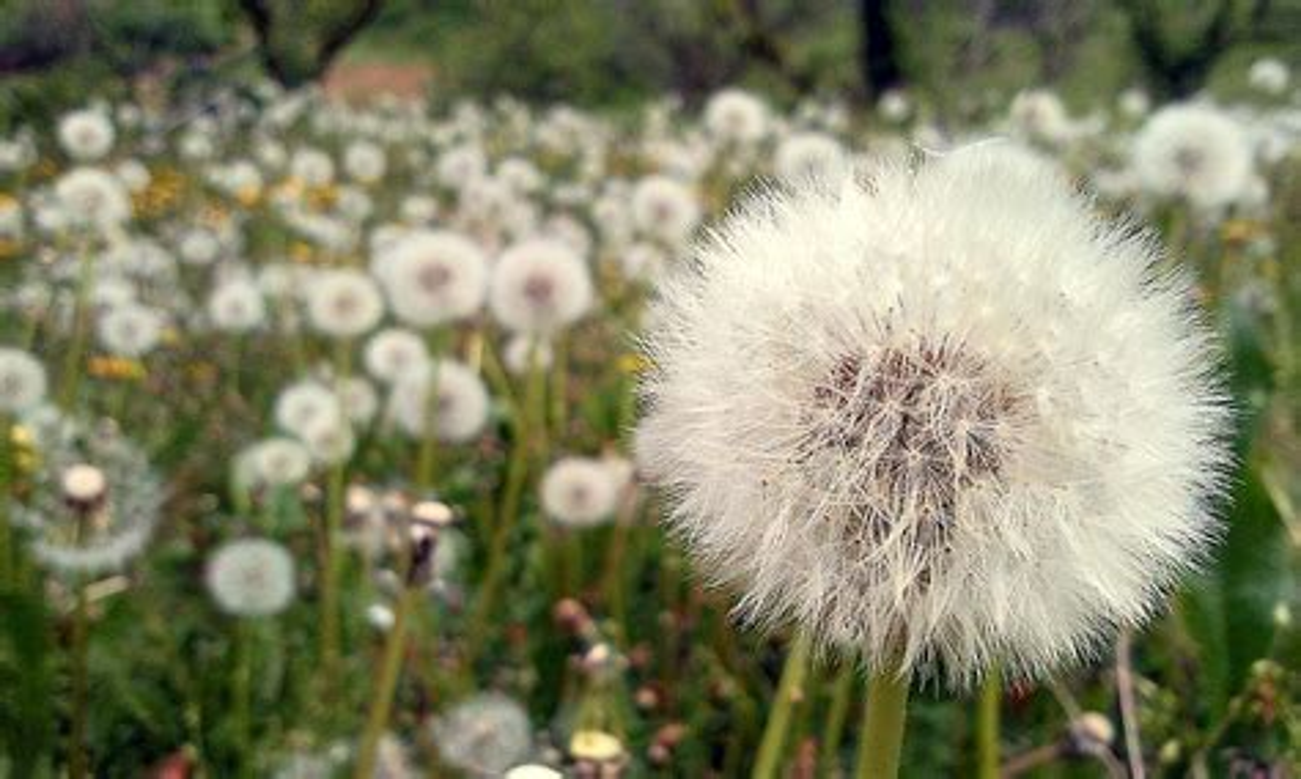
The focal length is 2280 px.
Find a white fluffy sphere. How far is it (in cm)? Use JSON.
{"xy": [934, 418], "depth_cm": 18.5}
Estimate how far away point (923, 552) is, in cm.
18.2
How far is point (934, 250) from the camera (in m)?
0.188
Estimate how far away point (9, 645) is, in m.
0.265
